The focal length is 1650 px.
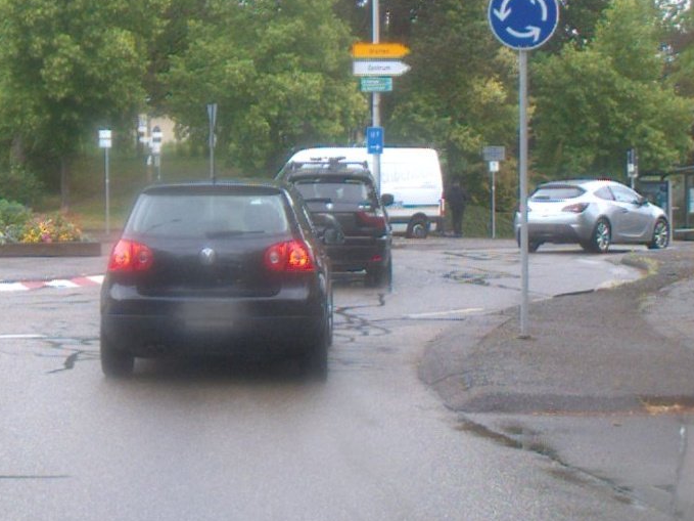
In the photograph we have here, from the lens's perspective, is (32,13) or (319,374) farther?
(32,13)

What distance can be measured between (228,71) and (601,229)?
61.6 ft

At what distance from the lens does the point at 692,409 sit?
36.6 ft

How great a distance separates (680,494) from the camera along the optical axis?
27.3 feet

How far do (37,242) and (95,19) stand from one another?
2030cm

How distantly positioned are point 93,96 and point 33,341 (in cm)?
3360

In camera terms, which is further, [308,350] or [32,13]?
[32,13]

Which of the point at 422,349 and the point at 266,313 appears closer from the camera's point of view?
the point at 266,313

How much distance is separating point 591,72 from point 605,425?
52.8 metres

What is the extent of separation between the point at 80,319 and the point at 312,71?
3459 cm

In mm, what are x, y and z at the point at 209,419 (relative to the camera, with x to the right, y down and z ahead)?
(-856, 938, 10289)

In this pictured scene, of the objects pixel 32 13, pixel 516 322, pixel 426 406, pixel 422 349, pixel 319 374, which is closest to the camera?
pixel 426 406

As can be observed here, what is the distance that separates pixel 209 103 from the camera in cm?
5280

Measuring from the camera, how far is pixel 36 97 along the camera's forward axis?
154 ft

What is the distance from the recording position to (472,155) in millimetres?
59136

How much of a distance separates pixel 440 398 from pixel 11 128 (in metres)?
40.4

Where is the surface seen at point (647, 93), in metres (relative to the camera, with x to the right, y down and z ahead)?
(10.91, -5.84, 62.29)

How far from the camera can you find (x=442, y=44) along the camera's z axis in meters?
55.6

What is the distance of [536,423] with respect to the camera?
1020 centimetres

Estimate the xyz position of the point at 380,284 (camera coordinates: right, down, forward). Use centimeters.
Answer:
(44, 31, 2291)

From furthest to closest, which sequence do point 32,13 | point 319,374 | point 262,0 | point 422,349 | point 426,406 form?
point 262,0 → point 32,13 → point 422,349 → point 319,374 → point 426,406

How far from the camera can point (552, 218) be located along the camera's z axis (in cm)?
3447

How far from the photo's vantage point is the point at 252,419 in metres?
10.5
